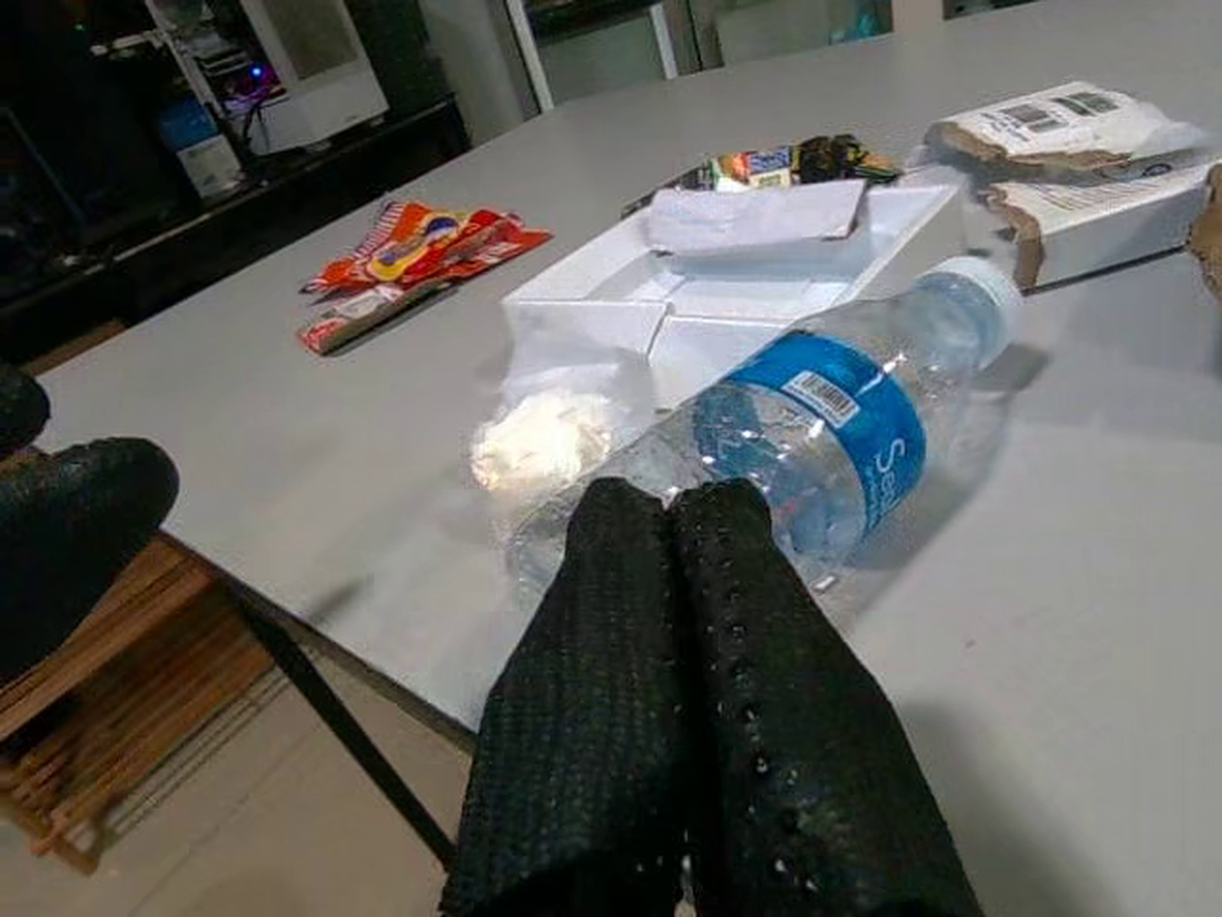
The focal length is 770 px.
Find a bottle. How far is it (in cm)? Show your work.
Position in the image: (833, 419)
Edges: (724, 379), (848, 553)
Span in pixels = √((848 - 724)² + (553 - 379)²) = 214 px
Actual span ≈ 4.8 cm
Depth = focal length × actual span / span in pixels = 770 × 4.8 / 214 = 17.3 cm
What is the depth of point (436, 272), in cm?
47.7
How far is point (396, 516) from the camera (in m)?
0.276
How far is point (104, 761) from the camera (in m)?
1.213
